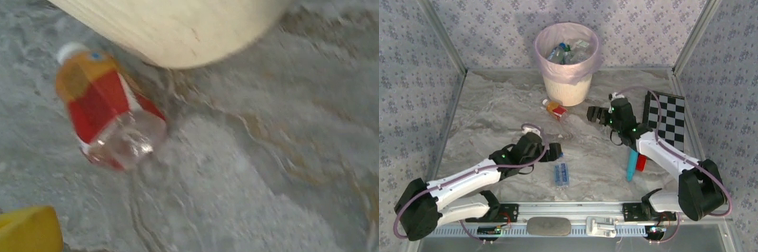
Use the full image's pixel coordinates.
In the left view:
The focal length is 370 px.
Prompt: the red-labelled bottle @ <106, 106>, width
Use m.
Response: Probably around 0.055 metres.

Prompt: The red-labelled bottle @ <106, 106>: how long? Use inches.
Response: close to 4.2 inches

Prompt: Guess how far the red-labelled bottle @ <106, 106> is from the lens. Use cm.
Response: Somewhere near 26.8 centimetres.

